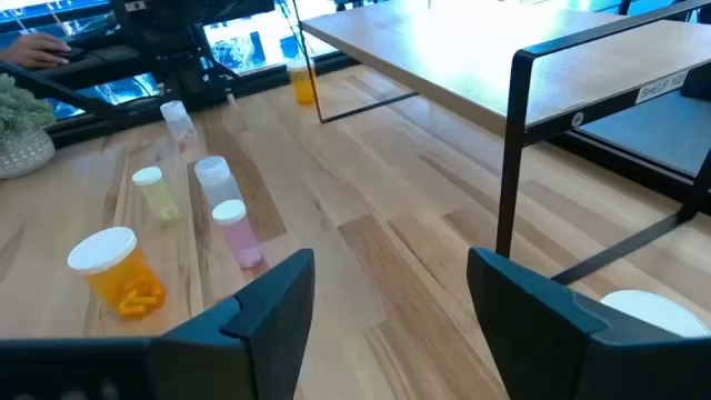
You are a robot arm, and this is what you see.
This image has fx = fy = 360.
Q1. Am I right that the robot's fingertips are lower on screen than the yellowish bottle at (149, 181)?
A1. yes

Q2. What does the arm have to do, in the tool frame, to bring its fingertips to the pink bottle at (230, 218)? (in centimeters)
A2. left: 12 centimetres, then down: 6 centimetres, then forward: 17 centimetres

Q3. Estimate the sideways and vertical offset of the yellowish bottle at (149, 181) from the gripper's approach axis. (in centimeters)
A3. left: 23 centimetres, then down: 5 centimetres

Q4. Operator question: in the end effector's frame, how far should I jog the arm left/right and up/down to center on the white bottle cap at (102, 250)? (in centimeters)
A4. left: 20 centimetres, then down: 7 centimetres

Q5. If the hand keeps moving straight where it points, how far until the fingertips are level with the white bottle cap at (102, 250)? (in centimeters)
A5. about 14 centimetres

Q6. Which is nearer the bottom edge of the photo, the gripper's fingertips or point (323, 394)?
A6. point (323, 394)

